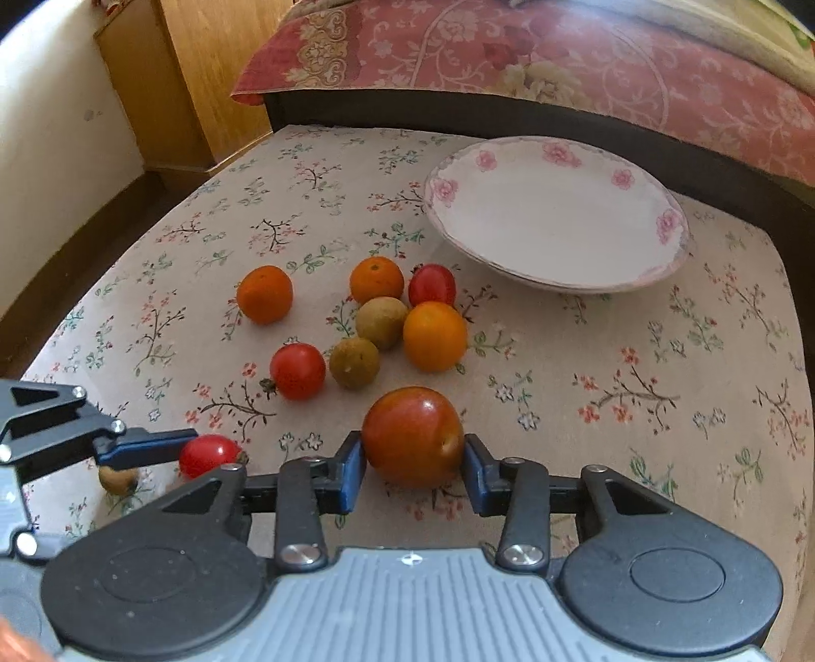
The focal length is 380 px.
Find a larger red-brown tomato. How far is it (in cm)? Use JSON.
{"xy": [412, 432], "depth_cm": 12.1}
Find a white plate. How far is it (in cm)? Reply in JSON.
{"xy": [556, 225], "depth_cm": 23.9}
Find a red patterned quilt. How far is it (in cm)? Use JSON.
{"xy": [561, 61], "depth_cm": 24.1}
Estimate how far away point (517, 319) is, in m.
0.21
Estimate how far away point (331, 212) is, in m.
0.29
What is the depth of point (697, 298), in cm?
19.6
